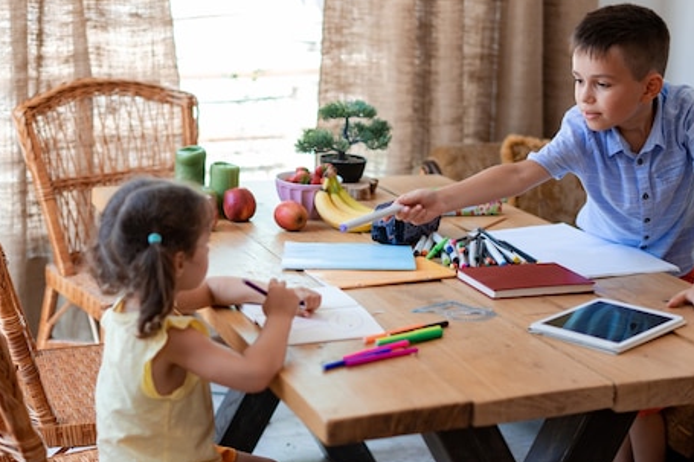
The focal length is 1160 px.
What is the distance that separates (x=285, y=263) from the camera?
2273mm

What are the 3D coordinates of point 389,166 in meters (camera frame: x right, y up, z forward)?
(0.14, 0.21, 3.81)

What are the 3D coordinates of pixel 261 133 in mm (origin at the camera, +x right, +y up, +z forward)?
(-280, 320, 3795)

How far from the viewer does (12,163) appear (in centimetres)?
329

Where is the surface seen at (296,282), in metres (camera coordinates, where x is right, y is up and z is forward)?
(-0.09, -0.10, 2.17)

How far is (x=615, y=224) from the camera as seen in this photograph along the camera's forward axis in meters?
2.55

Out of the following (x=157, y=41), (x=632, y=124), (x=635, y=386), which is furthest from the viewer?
(x=157, y=41)

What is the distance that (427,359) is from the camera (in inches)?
69.9

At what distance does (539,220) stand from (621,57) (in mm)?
525

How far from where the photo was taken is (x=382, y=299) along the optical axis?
2088mm

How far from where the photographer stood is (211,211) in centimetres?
178

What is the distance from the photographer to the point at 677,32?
3.97 m

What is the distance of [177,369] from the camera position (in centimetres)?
175

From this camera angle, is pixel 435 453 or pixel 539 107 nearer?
pixel 435 453

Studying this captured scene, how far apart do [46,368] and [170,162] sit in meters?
1.11

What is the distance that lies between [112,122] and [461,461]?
1950 mm

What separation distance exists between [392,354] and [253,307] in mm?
327

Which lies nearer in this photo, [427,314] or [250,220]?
[427,314]

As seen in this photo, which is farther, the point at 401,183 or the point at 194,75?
the point at 194,75

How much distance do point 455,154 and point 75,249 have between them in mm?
1194

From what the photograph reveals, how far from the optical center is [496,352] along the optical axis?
1809 mm

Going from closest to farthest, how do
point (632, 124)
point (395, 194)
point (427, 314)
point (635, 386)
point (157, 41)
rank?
point (635, 386) → point (427, 314) → point (632, 124) → point (395, 194) → point (157, 41)

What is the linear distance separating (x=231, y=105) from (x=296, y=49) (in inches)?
11.4
